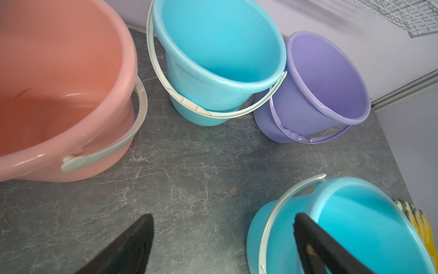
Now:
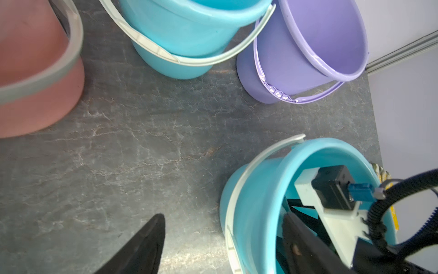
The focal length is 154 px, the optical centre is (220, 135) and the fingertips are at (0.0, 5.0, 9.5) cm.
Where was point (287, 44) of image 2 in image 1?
[298, 97]
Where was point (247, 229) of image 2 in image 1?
[280, 269]
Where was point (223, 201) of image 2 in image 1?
[250, 241]
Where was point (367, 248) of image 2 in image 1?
out of view
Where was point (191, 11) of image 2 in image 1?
[229, 86]
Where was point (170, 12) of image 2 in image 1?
[211, 86]
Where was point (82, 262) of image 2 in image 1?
out of view
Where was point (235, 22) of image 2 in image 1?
[259, 89]
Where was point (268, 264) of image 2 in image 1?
out of view
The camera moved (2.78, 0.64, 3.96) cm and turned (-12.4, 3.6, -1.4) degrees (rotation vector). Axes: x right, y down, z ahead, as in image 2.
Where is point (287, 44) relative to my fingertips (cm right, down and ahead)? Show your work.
Same point in image 1: (298, 97)
Lens distortion: small, but non-square pixels can throw off triangulation
Depth ~ 22.3 cm
Right of the camera ~ 9.7 cm
Down from the camera ~ -12.3 cm
From the fingertips = (right, down, depth) - fingertips = (9.7, -12.3, 22.3) - (0.0, 5.0, 9.5) = (9.7, -17.3, 12.8) cm
Between the fingers? no
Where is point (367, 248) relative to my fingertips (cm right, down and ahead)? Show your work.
Same point in image 1: out of view, so can't triangulate
Depth ~ 15.6 cm
Right of the camera ~ 15.0 cm
Down from the camera ~ 10.9 cm
From the fingertips = (right, down, depth) - fingertips = (15.0, 10.9, 15.6) - (0.0, 5.0, 9.5) = (15.0, 5.9, 6.1) cm
Between the fingers? no
